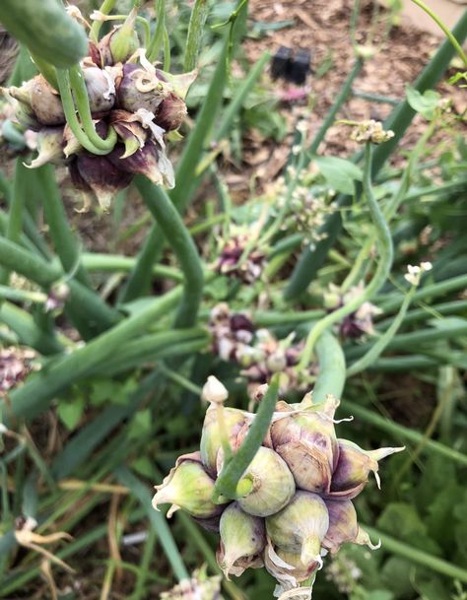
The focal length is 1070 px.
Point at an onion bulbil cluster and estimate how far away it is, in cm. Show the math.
Pixel: (277, 490)
Opposite edges: (157, 488), (377, 482)
Span in pixels = sqrt((377 - 157)^2 + (488 - 482)^2) = 220 px
Real span: about 5.9 cm
Distance from the camera = focal length * real span / span in pixels = 1070 * 5.9 / 220 = 28.7 cm
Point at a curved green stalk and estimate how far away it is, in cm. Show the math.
Pixel: (376, 277)
Opposite edges: (303, 367), (370, 147)
Span in pixels = sqrt((370 - 303)^2 + (367 - 147)^2) = 230 px
Real span: about 8.9 cm
Distance from the camera = focal length * real span / span in pixels = 1070 * 8.9 / 230 = 41.4 cm
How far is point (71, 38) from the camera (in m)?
0.23
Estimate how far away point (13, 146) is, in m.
0.42
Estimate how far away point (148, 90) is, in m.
0.31
